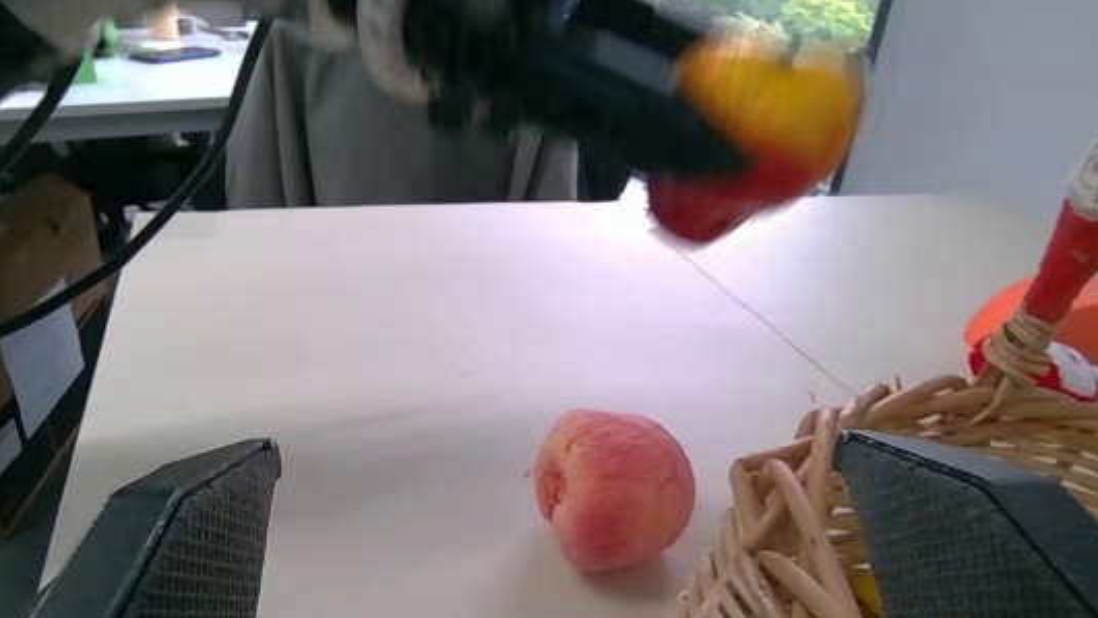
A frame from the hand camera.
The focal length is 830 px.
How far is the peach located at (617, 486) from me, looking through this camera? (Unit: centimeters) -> Looks like 28.2 centimeters.
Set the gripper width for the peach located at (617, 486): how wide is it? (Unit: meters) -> 0.059 meters, roughly.
